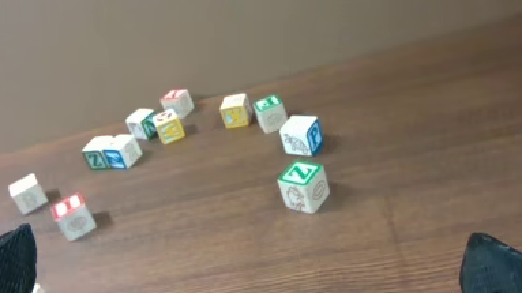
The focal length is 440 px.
Query: To head to the whitish cube at x=270, y=108, should the baseball cube at x=303, y=183 move down or up in the image?
Result: Up
Query: Is the baseball cube at x=303, y=183 more than 10 centimetres in width? Answer yes or no.
Result: No
